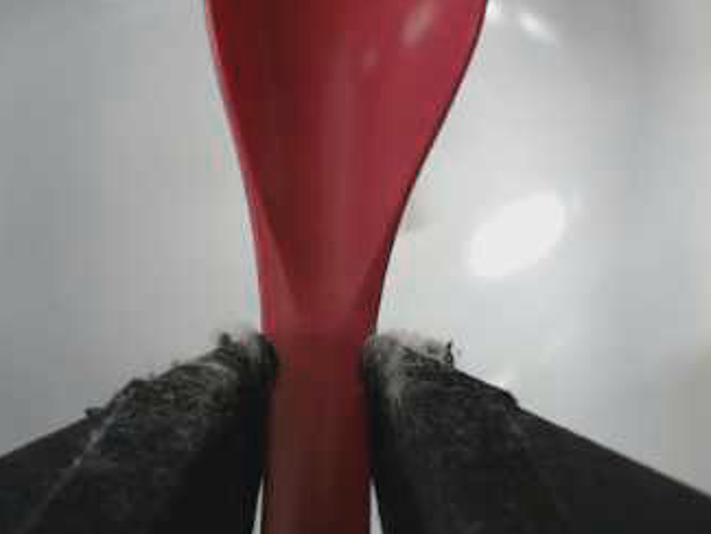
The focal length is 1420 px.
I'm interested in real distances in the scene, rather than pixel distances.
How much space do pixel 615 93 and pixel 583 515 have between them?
15.4 cm

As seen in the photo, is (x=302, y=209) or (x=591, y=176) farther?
(x=591, y=176)

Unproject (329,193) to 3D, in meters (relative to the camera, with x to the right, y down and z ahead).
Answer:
(-0.003, -0.009, 0.173)

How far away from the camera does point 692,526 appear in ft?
0.313

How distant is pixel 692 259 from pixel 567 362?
0.030 m

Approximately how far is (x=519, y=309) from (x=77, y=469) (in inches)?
6.05

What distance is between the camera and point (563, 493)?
103 millimetres

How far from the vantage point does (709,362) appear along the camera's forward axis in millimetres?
221

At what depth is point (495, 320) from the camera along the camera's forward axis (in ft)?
0.837

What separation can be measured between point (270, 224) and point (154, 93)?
9.3 centimetres

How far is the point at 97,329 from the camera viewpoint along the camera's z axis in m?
0.254

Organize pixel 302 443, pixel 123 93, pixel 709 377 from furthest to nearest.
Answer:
pixel 123 93 > pixel 709 377 > pixel 302 443

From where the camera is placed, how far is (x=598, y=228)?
0.807ft

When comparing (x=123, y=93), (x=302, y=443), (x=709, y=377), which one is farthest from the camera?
(x=123, y=93)

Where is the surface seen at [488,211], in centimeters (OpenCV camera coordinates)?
(2.4, -1.0, 25.4)

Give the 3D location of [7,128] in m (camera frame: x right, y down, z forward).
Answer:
(-0.060, -0.024, 0.247)

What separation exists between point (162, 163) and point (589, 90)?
3.02 inches

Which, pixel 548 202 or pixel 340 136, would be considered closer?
pixel 340 136

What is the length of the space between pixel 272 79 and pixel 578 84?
0.284 ft

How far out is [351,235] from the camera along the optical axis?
0.172 metres

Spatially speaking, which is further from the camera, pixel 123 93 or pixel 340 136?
pixel 123 93

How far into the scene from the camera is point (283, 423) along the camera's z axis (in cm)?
16.3

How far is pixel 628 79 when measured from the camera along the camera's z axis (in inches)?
9.39
